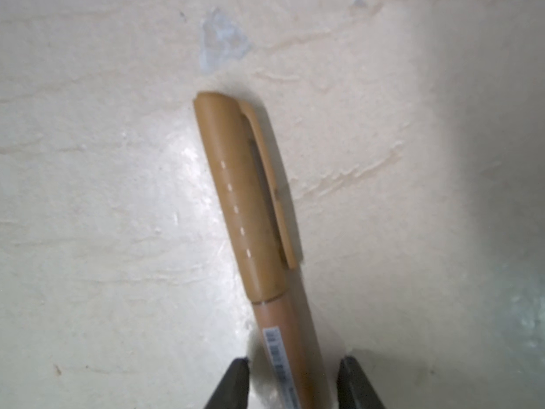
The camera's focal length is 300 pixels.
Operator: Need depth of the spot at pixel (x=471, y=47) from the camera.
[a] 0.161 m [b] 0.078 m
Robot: b
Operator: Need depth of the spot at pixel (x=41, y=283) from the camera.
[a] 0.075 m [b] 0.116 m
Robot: b
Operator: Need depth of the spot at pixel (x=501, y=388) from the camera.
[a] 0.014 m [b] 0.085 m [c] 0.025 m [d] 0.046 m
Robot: b
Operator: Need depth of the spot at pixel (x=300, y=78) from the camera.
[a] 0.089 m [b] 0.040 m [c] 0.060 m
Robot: a
